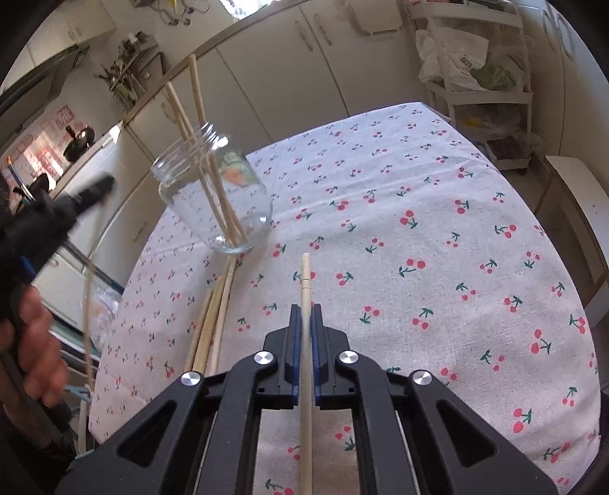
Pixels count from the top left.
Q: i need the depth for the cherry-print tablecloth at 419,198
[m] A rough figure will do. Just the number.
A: 0.18
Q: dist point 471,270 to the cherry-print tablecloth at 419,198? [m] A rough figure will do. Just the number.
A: 0.08
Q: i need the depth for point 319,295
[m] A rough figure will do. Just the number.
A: 0.16
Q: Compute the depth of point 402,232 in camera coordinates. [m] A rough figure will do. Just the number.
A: 0.16
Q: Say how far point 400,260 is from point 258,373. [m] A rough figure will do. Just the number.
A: 0.12
